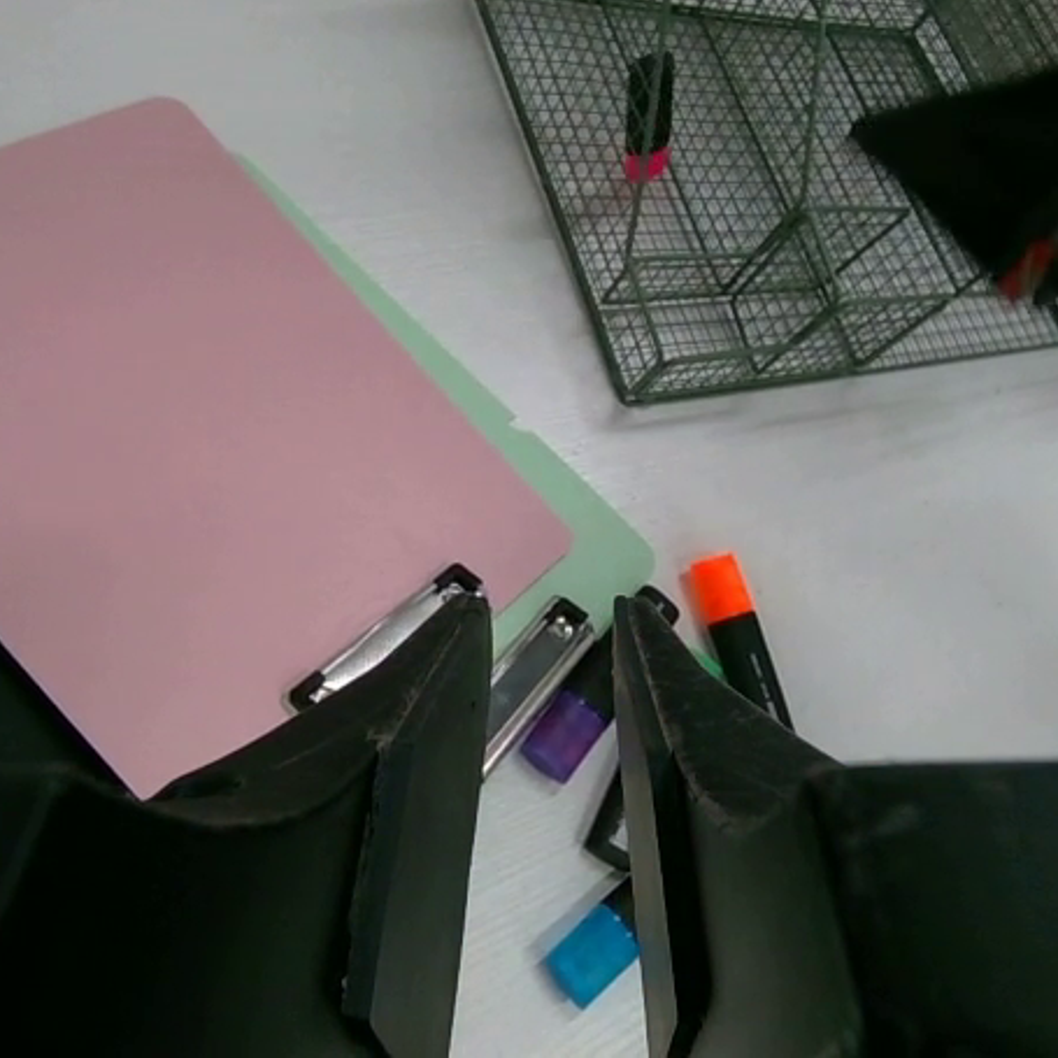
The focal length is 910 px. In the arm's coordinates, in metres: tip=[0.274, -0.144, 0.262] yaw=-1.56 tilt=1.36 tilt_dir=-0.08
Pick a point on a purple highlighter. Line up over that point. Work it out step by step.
Purple highlighter: pixel (582, 710)
Where the gripper would land: (338, 814)
Offset right in the picture ≈ 0.100 m
Offset up in the picture ≈ 0.048 m
Picture right, in the arm's axes = (cos(yaw), sin(yaw)) = (cos(-1.56), sin(-1.56)) = (0.011, -1.000)
Picture up, in the arm's axes = (-sin(yaw), cos(yaw)) = (1.000, 0.011)
Move = offset right · picture right + offset up · picture up = 0.100 · (0.011, -1.000) + 0.048 · (1.000, 0.011) = (0.049, -0.099) m
New position = tip + move = (0.274, -0.144) + (0.049, -0.099) = (0.323, -0.243) m
Distance to move = √(0.049² + (-0.099)²) = 0.110 m
Lined up to begin with (within 0.02 m)? 0.110 ≥ 0.02, so no
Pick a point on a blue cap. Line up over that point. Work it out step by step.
Blue cap: pixel (596, 952)
Where the gripper would land: (338, 814)
Offset right in the picture ≈ 0.107 m
Offset up in the picture ≈ -0.050 m
Picture right, in the arm's axes = (cos(yaw), sin(yaw)) = (cos(-1.56), sin(-1.56)) = (0.011, -1.000)
Picture up, in the arm's axes = (-sin(yaw), cos(yaw)) = (1.000, 0.011)
Move = offset right · picture right + offset up · picture up = 0.107 · (0.011, -1.000) + (-0.050) · (1.000, 0.011) = (-0.049, -0.108) m
New position = tip + move = (0.274, -0.144) + (-0.049, -0.108) = (0.225, -0.252) m
Distance to move = √((-0.049)² + (-0.108)²) = 0.119 m
Lined up to begin with (within 0.02 m)? 0.119 ≥ 0.02, so no
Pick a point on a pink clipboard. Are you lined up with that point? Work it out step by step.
Pink clipboard: pixel (122, 405)
Where the gripper would land: (338, 814)
Offset right in the picture ≈ -0.109 m
Offset up in the picture ≈ 0.161 m
Picture right, in the arm's axes = (cos(yaw), sin(yaw)) = (cos(-1.56), sin(-1.56)) = (0.011, -1.000)
Picture up, in the arm's axes = (-sin(yaw), cos(yaw)) = (1.000, 0.011)
Move = offset right · picture right + offset up · picture up = -0.109 · (0.011, -1.000) + 0.161 · (1.000, 0.011) = (0.160, 0.111) m
New position = tip + move = (0.274, -0.144) + (0.160, 0.111) = (0.434, -0.033) m
Distance to move = √(0.160² + 0.111²) = 0.195 m
Lined up (within 0.02 m)? 0.195 ≥ 0.02, so no
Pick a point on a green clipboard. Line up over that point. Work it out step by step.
Green clipboard: pixel (608, 563)
Where the gripper would land: (338, 814)
Offset right in the picture ≈ 0.118 m
Offset up in the picture ≈ 0.126 m
Picture right, in the arm's axes = (cos(yaw), sin(yaw)) = (cos(-1.56), sin(-1.56)) = (0.011, -1.000)
Picture up, in the arm's axes = (-sin(yaw), cos(yaw)) = (1.000, 0.011)
Move = offset right · picture right + offset up · picture up = 0.118 · (0.011, -1.000) + 0.126 · (1.000, 0.011) = (0.127, -0.117) m
New position = tip + move = (0.274, -0.144) + (0.127, -0.117) = (0.401, -0.261) m
Distance to move = √(0.127² + (-0.117)²) = 0.173 m
Lined up to begin with (within 0.02 m)? 0.173 ≥ 0.02, so no
